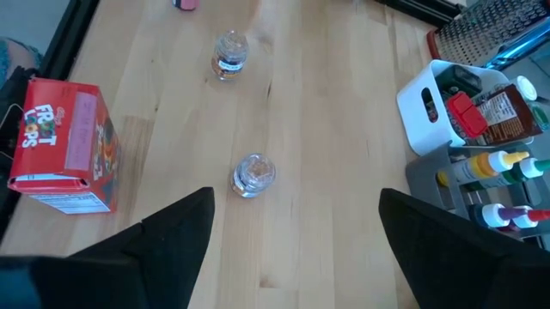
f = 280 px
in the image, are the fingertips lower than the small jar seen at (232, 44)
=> Yes.
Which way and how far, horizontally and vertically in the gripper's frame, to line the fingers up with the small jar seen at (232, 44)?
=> Left by 5.9 centimeters, then up by 6.1 centimeters.
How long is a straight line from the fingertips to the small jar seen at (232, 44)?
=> 27.2 centimeters.
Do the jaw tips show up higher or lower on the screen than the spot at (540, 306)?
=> Higher.
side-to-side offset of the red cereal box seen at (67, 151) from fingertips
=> Left by 13.8 centimeters.
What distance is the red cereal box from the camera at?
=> 17.1 centimeters.
